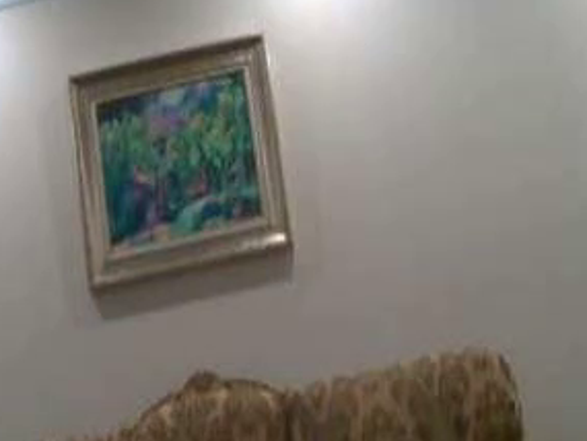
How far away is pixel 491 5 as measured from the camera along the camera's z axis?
292.6 centimetres

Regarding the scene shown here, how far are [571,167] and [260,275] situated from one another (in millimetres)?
1245

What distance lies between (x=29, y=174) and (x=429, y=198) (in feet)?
5.19

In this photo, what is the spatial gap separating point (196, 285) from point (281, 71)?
0.73 m

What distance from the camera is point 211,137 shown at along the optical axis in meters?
2.69

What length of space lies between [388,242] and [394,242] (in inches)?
0.93

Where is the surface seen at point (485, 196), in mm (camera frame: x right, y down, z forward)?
(720, -60, 2785)

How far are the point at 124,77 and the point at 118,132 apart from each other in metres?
0.17

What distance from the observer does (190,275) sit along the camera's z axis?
8.528ft

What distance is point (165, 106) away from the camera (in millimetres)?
2677

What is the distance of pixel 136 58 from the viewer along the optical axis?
2.69m

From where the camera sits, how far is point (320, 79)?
279.5 cm

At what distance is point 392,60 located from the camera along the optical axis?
9.321ft

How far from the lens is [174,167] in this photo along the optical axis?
2.66 meters

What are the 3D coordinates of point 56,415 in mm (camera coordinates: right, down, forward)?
(-909, 557, 2427)

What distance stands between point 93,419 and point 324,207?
3.584 ft

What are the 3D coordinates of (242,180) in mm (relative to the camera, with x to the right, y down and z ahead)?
(-215, -118, 2689)

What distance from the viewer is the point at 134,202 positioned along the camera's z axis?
2624 millimetres
